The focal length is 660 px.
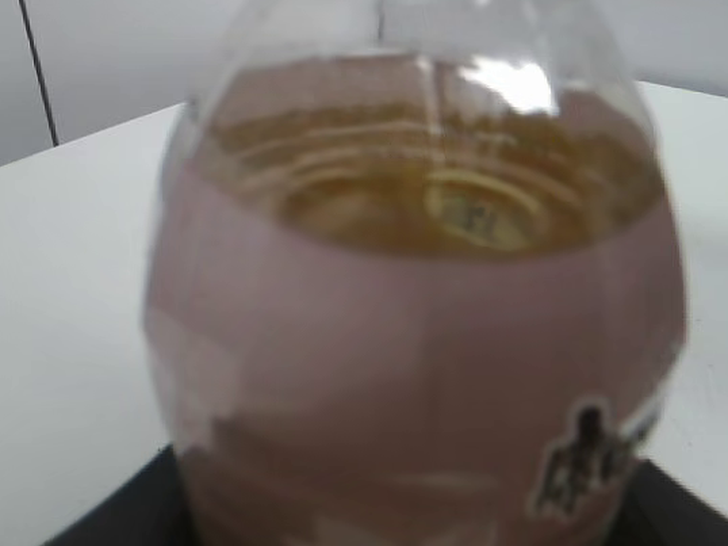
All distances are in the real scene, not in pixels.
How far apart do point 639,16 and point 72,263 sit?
499 mm

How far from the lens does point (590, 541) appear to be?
0.304 feet

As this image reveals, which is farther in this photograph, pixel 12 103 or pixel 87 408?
pixel 12 103

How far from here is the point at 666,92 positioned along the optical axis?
0.546 m

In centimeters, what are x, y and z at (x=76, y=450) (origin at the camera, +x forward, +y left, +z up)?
(23.7, 9.9, -6.1)

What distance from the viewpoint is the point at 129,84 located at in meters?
0.524

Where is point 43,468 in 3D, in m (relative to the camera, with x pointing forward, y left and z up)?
(0.231, 0.107, -0.065)

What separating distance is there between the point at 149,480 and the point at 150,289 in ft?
0.764

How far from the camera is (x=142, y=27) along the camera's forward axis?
514 mm

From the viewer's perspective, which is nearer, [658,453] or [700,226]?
[658,453]

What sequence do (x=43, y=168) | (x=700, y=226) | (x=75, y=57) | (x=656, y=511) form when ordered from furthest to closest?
(x=75, y=57), (x=43, y=168), (x=700, y=226), (x=656, y=511)

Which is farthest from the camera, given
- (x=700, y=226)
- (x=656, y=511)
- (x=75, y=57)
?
(x=75, y=57)

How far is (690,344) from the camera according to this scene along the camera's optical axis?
0.937 ft

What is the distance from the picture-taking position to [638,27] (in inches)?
22.56

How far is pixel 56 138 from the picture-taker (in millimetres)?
495

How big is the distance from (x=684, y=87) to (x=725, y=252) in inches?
11.29

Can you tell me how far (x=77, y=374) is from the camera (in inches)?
10.53

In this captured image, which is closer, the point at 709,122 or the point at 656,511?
the point at 656,511

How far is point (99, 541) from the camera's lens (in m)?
0.077

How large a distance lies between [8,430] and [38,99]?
0.310 metres

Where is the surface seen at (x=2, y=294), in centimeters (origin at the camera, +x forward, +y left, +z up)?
(31.0, 16.4, -1.0)

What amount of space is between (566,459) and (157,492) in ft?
0.192

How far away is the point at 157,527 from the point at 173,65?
52.7 centimetres
